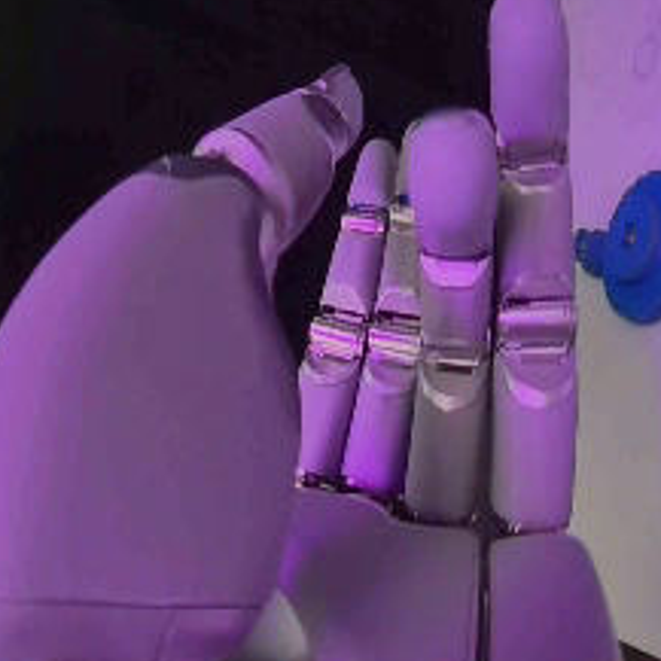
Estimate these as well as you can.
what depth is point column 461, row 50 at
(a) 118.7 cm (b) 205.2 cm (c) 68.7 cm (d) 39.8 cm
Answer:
c
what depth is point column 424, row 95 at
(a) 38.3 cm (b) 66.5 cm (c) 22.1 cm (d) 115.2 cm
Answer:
b
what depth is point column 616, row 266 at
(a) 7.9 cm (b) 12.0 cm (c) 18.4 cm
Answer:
c
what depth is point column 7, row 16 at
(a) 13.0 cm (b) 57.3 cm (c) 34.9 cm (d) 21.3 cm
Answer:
b
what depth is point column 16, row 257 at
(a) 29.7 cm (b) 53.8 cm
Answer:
b
